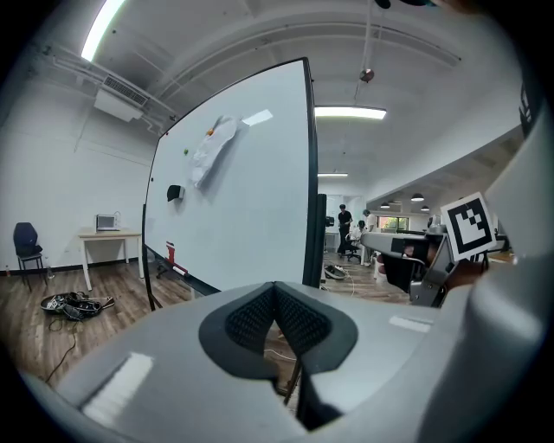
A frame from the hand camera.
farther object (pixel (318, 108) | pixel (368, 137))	Pixel (368, 137).
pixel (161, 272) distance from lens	5.8 feet.
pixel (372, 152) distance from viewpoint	12.5 feet.
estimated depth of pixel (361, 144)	11.6 feet.
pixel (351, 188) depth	17.1 feet.
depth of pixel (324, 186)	18.4 feet.
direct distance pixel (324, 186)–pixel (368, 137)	9.2 feet.
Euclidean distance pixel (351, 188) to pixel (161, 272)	22.2 feet.
